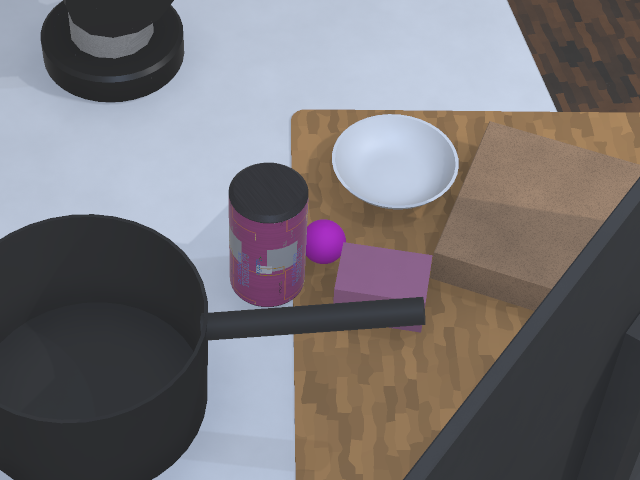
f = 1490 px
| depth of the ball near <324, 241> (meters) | 1.3 |
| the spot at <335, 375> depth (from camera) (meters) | 1.3 |
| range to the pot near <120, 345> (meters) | 1.3 |
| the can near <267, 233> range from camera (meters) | 1.2 |
